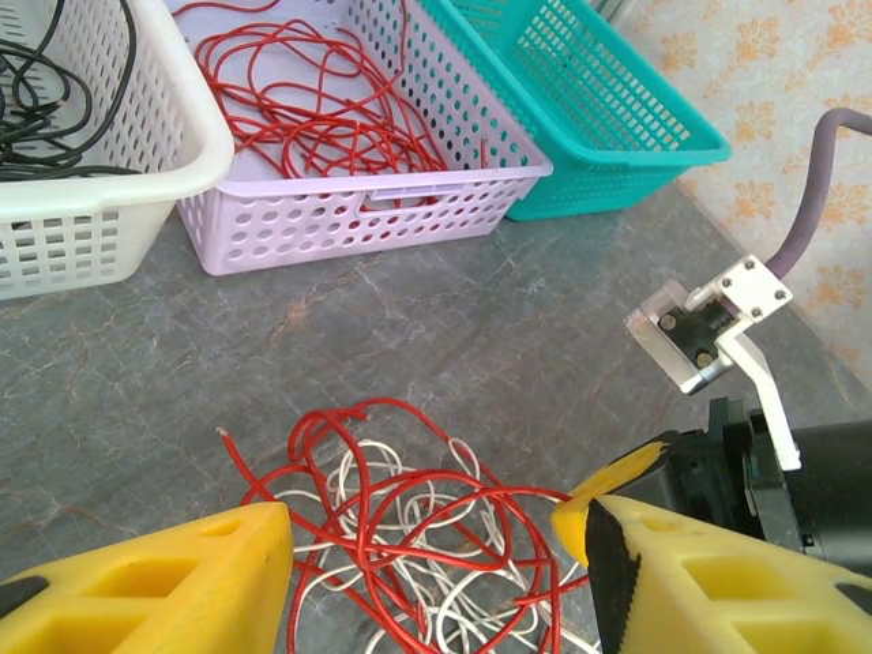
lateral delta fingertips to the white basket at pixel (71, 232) Left: 6.0 in
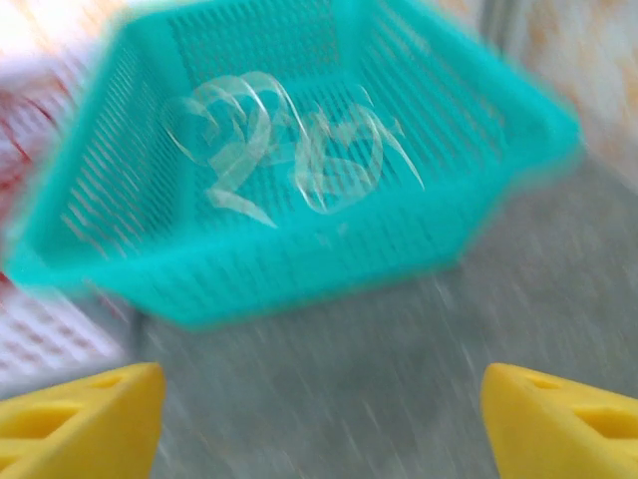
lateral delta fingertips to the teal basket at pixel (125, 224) Left: 4.8 in
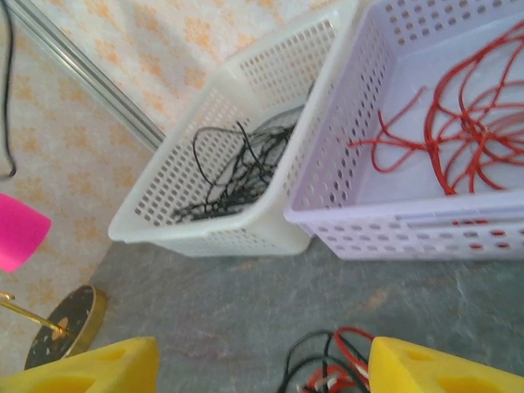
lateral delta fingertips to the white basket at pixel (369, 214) Right: 2.7 in
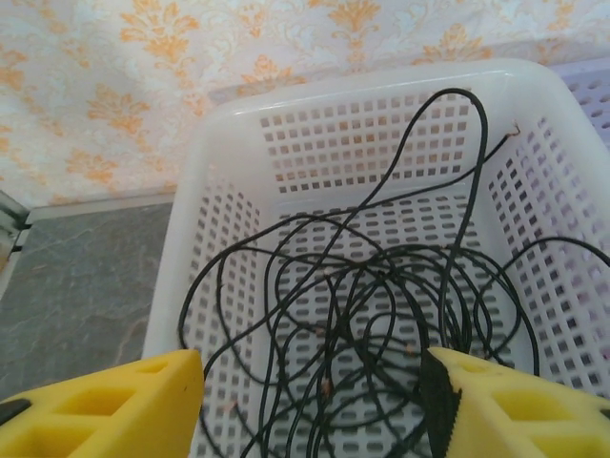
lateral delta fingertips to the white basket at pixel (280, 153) Left: 0.9 in
